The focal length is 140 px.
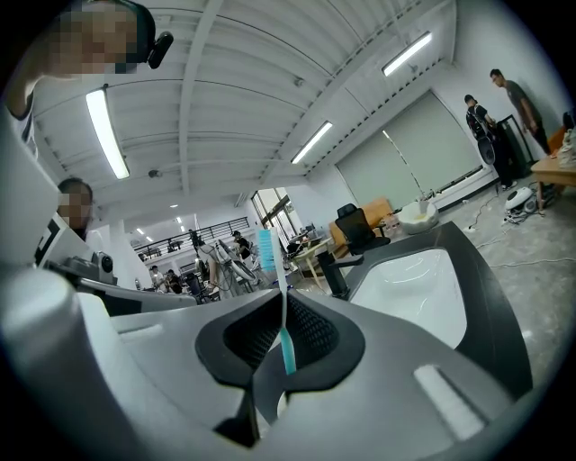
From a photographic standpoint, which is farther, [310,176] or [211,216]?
[211,216]

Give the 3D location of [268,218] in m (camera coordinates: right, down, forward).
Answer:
(-0.768, -0.312, 5.580)

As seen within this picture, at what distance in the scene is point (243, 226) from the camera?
5.803 m

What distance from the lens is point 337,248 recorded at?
415.0 centimetres

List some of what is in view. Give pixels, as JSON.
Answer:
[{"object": "toothbrush", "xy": [288, 349]}]

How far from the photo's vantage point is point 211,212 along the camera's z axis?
216.84 inches

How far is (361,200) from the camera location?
3.884m

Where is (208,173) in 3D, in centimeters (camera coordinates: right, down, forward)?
(-166.6, -111.1, 253.9)

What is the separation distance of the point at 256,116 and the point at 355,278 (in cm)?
249.0

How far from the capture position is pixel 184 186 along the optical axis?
7.277ft

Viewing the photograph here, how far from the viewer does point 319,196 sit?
4848 mm

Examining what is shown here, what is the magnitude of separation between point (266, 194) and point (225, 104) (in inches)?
165.63

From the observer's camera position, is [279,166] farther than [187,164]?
Yes

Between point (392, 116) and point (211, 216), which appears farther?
point (211, 216)

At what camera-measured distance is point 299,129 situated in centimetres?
234.4

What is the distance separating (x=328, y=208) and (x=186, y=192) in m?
4.211

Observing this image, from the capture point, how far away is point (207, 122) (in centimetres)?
151.9

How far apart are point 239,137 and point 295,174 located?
2.713m
